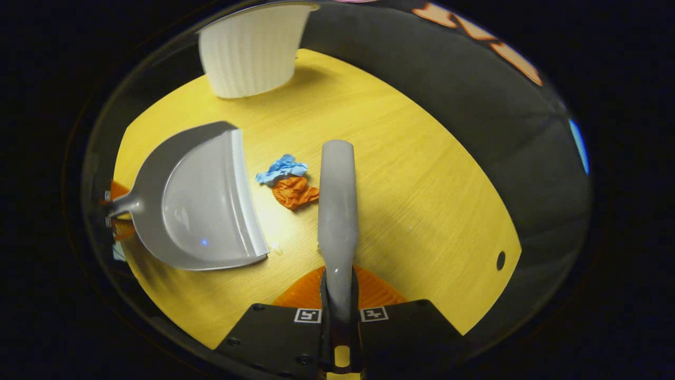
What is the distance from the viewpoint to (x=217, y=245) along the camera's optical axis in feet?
0.522

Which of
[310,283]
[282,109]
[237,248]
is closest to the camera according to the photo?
[310,283]

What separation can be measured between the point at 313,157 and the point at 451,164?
26.2 centimetres

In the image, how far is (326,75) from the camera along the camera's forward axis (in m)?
0.321

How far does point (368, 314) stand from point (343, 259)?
1.95 inches

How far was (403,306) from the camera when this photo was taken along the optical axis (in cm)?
6.4

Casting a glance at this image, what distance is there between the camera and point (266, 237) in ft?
0.583

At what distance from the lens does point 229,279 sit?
150 mm

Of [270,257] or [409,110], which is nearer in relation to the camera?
[270,257]

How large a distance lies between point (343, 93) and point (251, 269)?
38.3 cm

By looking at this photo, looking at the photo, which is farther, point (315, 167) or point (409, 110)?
point (409, 110)

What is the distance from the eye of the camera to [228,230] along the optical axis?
17.0 centimetres

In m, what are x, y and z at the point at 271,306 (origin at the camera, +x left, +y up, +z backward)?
(0.036, -0.069, -0.066)

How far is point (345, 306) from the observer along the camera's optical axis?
3.39 inches

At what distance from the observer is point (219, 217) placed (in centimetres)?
17.3

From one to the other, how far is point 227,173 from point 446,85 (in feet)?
1.537

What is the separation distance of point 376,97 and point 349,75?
0.399 ft

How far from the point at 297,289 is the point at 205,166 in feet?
0.760

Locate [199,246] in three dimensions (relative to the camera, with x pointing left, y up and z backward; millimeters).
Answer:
(178, -76, -150)

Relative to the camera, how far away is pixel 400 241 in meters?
0.204

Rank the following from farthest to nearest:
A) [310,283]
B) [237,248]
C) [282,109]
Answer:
[282,109] → [237,248] → [310,283]

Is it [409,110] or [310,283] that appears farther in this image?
[409,110]

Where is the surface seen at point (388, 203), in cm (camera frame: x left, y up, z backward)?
(-6.8, -1.4, -22.1)
